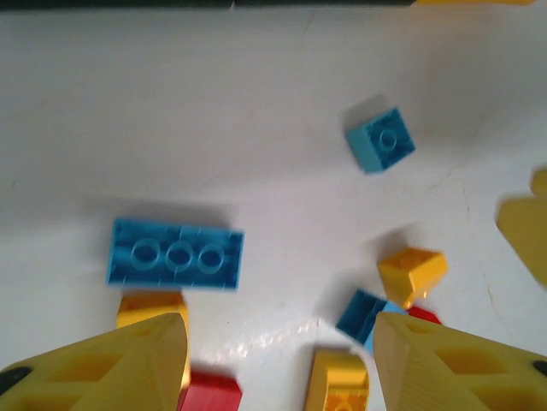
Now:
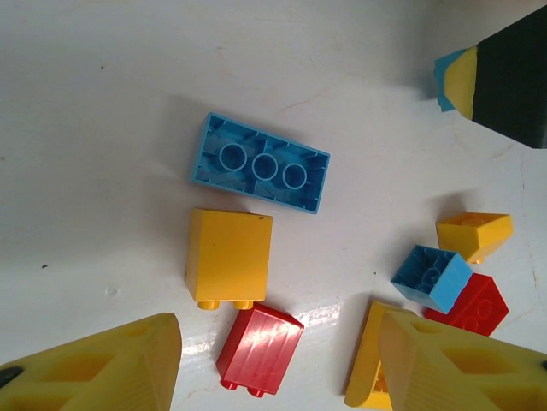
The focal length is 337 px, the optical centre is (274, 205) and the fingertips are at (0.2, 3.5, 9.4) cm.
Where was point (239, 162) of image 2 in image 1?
[152, 257]
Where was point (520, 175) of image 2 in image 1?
[463, 200]
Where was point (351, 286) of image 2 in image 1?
[294, 339]
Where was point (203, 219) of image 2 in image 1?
[118, 320]
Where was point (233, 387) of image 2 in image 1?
out of view
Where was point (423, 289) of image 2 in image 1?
[363, 336]
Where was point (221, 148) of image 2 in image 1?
[133, 247]
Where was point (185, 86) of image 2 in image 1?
[97, 186]
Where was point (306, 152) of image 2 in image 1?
[220, 234]
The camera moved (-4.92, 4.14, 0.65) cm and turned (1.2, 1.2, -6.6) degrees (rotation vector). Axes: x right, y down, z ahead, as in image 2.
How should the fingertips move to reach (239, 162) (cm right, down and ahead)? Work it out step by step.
In image 1: (152, 257)
Lens distortion: small
Corrected for the turn = (152, 257) rotated by (-1.2, -1.2, 6.6) degrees = (138, 250)
Disparity in x = 138 − 239 = -101 px
Pixels from centre = 138 − 274 = -136 px
Depth = (focal length × move right − pixels from centre × move ahead) / disparity = (337 × (-4.92) − (-136) × 0.65) / (-101) = (-1658.04 − (-88.4)) / (-101) = -1569.64 / (-101) = 15.5 cm
Right of the camera = (x − centre x) × depth / focal length = (239 − 274) × 15.5 / 337 = -1.6 cm
Down from the camera = (y − centre y) × depth / focal length = (162 − 205) × 15.5 / 337 = -2.0 cm
Offset = (right, down, depth) − fingertips = (-1.6, -2.0, 15.5) − (0.2, 3.5, 9.4) = (-1.8, -5.5, 6.1) cm
Is that point where the fingertips would close? no
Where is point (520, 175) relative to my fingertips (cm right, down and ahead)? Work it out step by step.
In image 1: (463, 200)
Lens distortion: small
Corrected for the turn = (463, 200) rotated by (-1.2, -1.2, 6.6) degrees = (453, 228)
Disparity in x = 453 − 520 = -67 px
Pixels from centre = 453 − 274 = 179 px
Depth = (focal length × move right − pixels from centre × move ahead) / disparity = (337 × (-4.92) − 179 × 0.65) / (-67) = (-1658.04 − 116.35) / (-67) = -1774.39 / (-67) = 26.5 cm
Right of the camera ≈ 19.6 cm
Down from the camera ≈ -2.3 cm
Offset = (right, down, depth) − fingertips = (19.6, -2.3, 26.5) − (0.2, 3.5, 9.4) = (19.4, -5.8, 17.1) cm
Is that point where the fingertips would close? no
